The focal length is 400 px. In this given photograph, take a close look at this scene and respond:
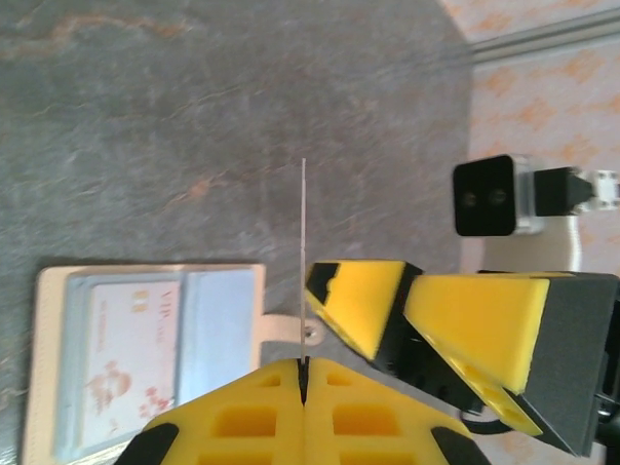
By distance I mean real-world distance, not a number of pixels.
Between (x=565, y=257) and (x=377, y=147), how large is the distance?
29.1 cm

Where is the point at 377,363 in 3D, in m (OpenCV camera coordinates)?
(0.036, 0.071, 0.220)

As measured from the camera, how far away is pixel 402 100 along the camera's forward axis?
50.5 cm

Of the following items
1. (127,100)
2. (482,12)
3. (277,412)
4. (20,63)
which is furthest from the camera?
(482,12)

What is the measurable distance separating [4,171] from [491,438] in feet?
2.52

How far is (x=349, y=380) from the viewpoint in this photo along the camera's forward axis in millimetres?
79

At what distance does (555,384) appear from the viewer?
0.12 meters

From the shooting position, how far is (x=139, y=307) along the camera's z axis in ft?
0.76

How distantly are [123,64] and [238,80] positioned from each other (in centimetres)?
8.8

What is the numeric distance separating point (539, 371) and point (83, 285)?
205 millimetres

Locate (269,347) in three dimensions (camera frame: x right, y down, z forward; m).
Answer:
(-0.034, 0.095, 0.333)

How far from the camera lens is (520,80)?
727 millimetres

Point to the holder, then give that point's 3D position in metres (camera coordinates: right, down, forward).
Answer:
[149, 352], at (-0.095, 0.071, 0.235)

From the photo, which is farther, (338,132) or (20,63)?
(338,132)

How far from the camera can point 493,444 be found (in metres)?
0.68

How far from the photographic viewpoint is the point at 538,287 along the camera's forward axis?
0.398 ft

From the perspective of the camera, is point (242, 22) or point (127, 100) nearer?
point (127, 100)

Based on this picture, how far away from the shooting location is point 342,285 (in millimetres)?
210
